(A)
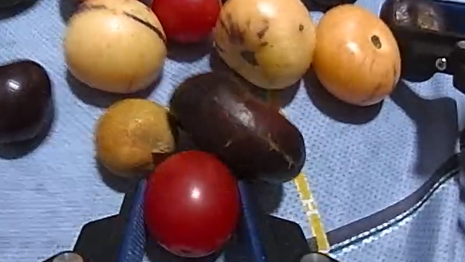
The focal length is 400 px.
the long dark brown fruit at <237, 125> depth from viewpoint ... 0.113 m
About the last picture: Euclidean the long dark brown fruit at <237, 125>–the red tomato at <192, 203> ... 0.026 m
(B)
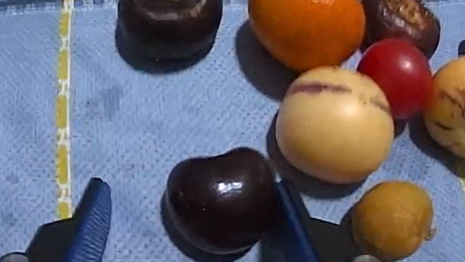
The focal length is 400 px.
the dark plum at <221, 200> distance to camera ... 0.105 m
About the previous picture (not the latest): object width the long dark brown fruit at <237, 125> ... 0.021 m
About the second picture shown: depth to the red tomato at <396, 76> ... 0.129 m
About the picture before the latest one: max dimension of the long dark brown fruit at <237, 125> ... 0.045 m
